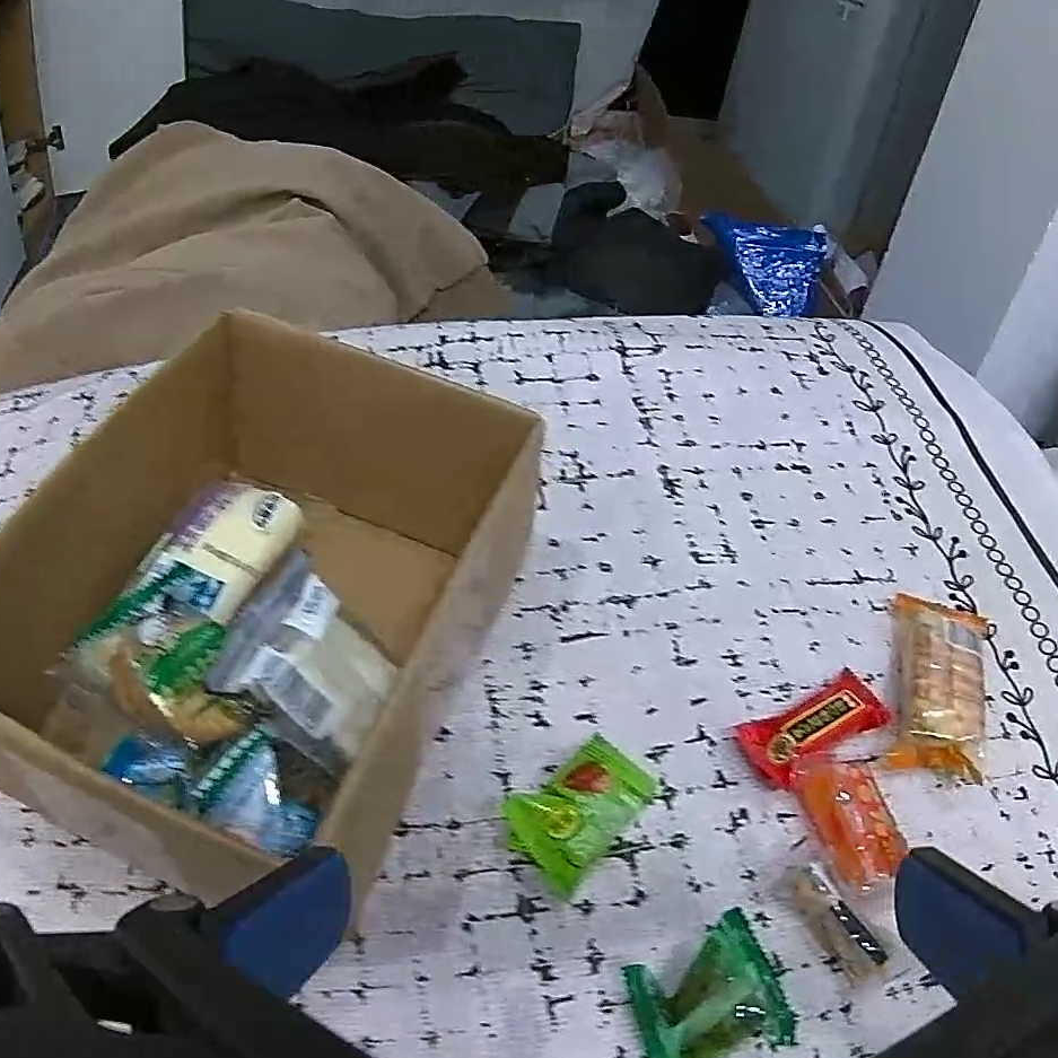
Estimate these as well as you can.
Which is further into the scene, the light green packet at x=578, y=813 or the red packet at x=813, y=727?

The red packet.

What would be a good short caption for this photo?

Packaged snacks beside an open box

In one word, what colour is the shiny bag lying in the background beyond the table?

Blue

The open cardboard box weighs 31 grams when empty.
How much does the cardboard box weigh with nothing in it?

31 grams

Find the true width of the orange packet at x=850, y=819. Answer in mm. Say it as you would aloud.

Thirty-one millimetres.

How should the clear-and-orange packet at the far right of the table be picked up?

Grip it gently around the middle so the contents don't get crushed.

